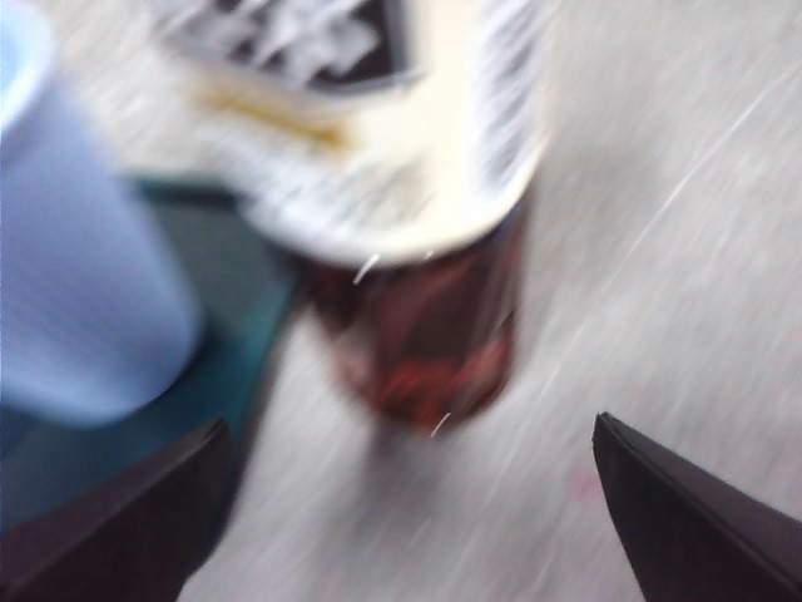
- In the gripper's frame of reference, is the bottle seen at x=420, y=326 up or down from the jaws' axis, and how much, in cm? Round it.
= up by 2
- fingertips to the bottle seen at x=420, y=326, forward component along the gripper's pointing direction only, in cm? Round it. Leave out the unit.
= 1
